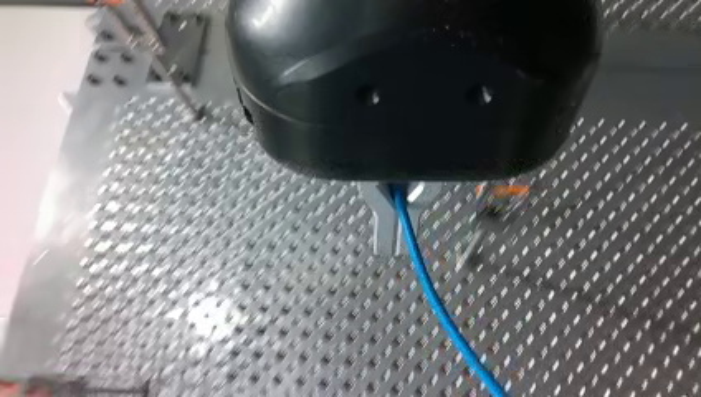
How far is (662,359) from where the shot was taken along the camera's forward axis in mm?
417

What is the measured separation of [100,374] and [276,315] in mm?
159

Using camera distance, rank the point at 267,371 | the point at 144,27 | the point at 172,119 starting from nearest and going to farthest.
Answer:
1. the point at 144,27
2. the point at 267,371
3. the point at 172,119

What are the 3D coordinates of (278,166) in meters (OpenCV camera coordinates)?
(-0.076, -0.043, 0.499)

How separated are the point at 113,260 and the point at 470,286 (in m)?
0.329

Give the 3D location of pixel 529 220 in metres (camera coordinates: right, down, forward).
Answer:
(0.162, 0.010, 0.465)

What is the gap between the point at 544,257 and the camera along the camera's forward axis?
0.452 metres

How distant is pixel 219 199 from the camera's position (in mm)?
489

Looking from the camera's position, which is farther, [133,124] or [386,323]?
[133,124]

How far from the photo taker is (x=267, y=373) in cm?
42.9

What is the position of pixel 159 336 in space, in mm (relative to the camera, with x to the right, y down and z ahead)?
(-172, 111, 444)

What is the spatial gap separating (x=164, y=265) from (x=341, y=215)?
0.170 metres

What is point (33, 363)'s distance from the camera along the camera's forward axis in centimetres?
44.2

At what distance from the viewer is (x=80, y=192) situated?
0.498 meters

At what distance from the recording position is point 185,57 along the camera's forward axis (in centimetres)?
54.8

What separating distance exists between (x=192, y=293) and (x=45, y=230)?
0.164m

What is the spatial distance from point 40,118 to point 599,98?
1.941ft

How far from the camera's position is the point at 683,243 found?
0.450 m

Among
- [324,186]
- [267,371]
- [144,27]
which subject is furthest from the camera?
[324,186]

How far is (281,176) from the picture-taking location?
49.4 centimetres

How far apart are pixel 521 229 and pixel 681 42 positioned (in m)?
0.280

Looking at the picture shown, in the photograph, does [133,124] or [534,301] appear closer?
[534,301]

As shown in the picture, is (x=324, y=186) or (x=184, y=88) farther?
(x=184, y=88)
